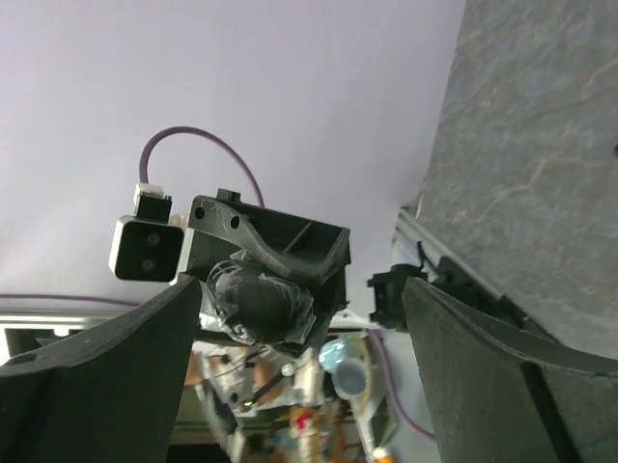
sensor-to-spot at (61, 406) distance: 63mm
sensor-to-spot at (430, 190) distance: 695mm
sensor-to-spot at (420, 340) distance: 126mm
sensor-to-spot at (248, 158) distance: 731mm
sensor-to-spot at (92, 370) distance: 72mm
